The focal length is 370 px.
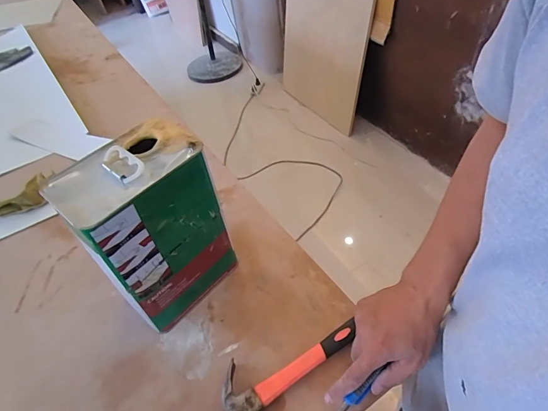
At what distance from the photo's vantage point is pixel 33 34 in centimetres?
116.4

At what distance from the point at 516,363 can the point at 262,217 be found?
444mm

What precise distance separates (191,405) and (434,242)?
340 mm

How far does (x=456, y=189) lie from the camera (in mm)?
423

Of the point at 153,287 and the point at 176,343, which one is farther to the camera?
the point at 176,343

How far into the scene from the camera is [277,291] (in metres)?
0.534

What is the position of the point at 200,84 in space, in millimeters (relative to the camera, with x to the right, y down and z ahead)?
(-467, -767, 2342)

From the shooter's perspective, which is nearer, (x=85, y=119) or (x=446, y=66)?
(x=85, y=119)

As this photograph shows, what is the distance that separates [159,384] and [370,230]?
4.031ft

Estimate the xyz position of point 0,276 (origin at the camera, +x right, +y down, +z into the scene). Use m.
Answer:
(-0.438, 0.114, 0.591)

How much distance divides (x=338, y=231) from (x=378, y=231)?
0.545 ft

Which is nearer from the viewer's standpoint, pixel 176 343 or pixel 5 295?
pixel 176 343

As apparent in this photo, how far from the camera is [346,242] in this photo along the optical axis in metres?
1.515

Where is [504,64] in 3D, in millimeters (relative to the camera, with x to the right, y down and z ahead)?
(197, -121, 317)

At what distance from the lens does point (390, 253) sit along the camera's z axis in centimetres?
148.4

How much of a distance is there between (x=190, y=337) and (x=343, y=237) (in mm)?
1146

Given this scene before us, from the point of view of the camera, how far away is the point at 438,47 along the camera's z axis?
1.364 metres

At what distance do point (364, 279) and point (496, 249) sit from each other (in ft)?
4.029

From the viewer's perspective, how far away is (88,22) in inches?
50.77

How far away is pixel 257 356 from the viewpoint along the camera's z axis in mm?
475

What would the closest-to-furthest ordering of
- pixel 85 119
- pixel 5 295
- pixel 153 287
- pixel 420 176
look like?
pixel 153 287
pixel 5 295
pixel 85 119
pixel 420 176

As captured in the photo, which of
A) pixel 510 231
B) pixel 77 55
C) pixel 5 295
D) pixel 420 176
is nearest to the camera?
pixel 510 231

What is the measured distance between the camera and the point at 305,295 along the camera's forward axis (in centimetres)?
52.5
